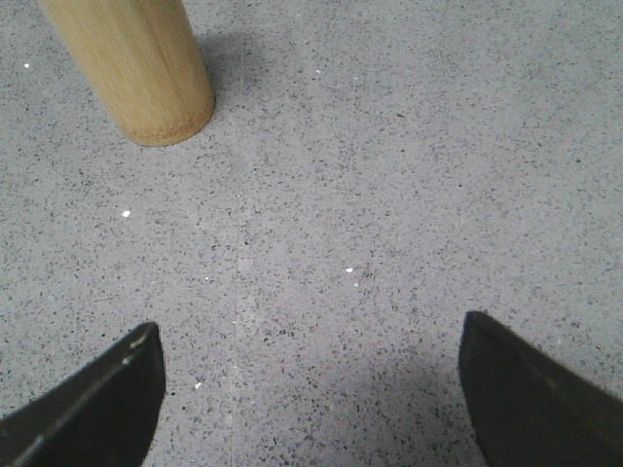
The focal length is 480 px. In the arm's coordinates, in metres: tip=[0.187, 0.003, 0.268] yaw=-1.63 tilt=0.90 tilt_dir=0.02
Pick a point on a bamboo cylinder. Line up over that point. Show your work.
Bamboo cylinder: at (134, 49)
Spot straight below the gripper: (355, 437)
Offset right in the picture ≈ -0.111 m
Offset up in the picture ≈ 0.203 m
Picture right, in the arm's axes = (cos(yaw), sin(yaw)) = (cos(-1.63), sin(-1.63)) = (-0.059, -0.998)
Picture up, in the arm's axes = (-sin(yaw), cos(yaw)) = (0.998, -0.059)
Move = offset right × picture right + offset up × picture up = -0.111 × (-0.059, -0.998) + 0.203 × (0.998, -0.059) = (0.209, 0.099) m
Target = tip + move = (0.187, 0.003) + (0.209, 0.099) = (0.396, 0.102) m
Distance to move = √(0.209² + 0.099²) = 0.231 m
Lined up before moving (within 0.02 m)? 0.231 ≥ 0.02, so no
